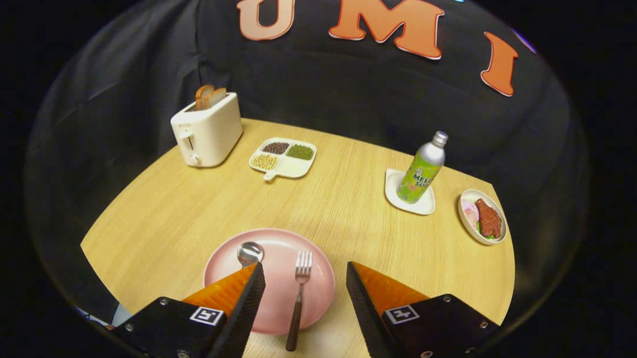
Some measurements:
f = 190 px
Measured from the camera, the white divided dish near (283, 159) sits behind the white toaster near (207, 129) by 12.4 cm.
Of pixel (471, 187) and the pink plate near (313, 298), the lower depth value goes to the pink plate near (313, 298).
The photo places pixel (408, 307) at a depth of 6.5 cm.
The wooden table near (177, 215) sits 33.0 cm from the camera.
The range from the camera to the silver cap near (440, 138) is 31.8 cm.
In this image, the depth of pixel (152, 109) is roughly 56.4 cm.
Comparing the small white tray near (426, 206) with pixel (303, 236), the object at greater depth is the small white tray near (426, 206).
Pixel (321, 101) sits 65.2 cm from the camera.
